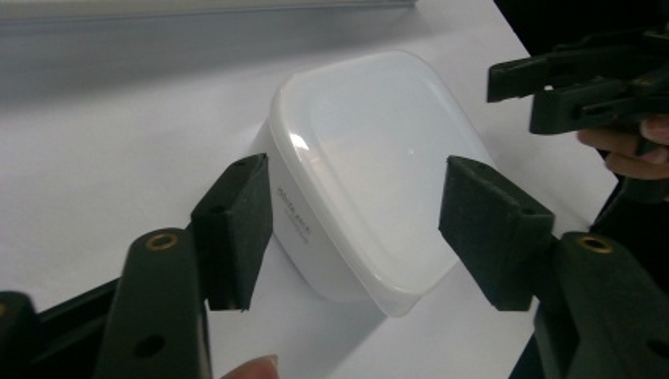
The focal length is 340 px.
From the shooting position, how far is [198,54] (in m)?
0.204

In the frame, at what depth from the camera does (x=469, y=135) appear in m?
0.207

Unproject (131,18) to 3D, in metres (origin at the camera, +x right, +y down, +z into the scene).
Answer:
(-0.113, -0.095, 0.189)

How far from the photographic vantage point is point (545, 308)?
0.241 ft

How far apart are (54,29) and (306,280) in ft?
0.583

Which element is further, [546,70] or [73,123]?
[546,70]

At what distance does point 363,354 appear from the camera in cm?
18.8

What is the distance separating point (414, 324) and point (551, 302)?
0.153 meters

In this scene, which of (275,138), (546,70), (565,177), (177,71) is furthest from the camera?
(565,177)

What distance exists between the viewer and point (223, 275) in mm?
80

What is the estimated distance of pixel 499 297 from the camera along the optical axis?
0.276ft

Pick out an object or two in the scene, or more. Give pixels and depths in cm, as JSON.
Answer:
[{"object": "container", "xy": [371, 142], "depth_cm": 16.0}]

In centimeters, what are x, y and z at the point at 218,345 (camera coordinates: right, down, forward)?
(-5.2, 7.0, 15.3)

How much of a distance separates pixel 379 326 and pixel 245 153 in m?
0.126

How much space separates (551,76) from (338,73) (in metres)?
0.161

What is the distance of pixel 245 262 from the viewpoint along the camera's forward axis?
8.5 cm

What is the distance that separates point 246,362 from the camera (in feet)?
0.512

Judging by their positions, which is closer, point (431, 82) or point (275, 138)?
point (275, 138)
